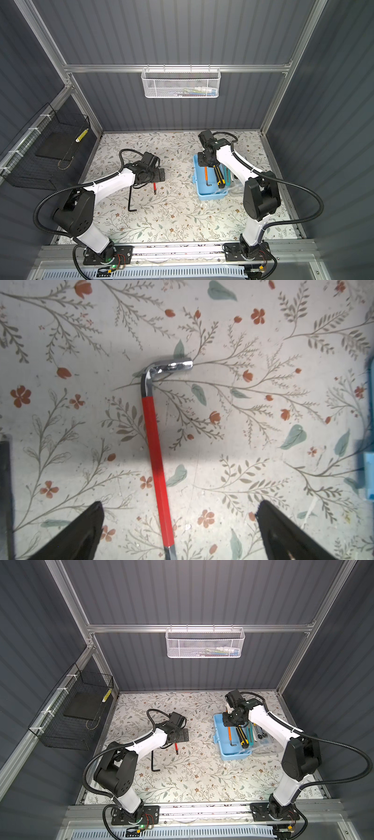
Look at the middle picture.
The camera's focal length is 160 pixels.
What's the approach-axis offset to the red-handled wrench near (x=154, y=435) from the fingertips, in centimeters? 5.9
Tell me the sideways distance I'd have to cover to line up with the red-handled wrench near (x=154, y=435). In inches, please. 0.9 left
